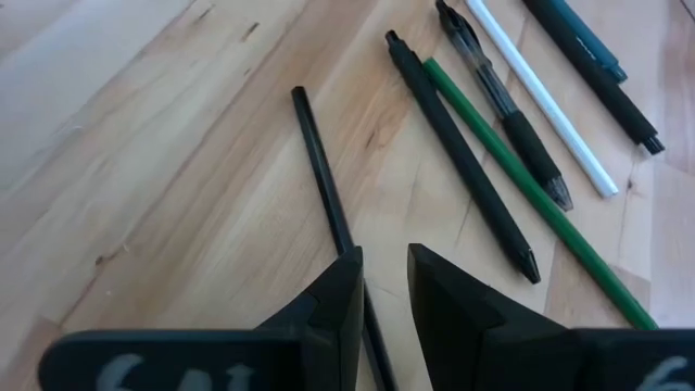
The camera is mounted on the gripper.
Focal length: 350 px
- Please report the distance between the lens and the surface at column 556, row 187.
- approximately 16.7 cm
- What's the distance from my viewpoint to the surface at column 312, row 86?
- approximately 17.9 cm
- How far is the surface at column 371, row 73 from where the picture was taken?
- approximately 18.9 cm
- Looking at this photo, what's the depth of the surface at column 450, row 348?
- approximately 7.2 cm
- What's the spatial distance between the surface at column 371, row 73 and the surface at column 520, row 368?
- approximately 16.9 cm
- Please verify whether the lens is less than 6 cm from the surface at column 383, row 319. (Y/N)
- N
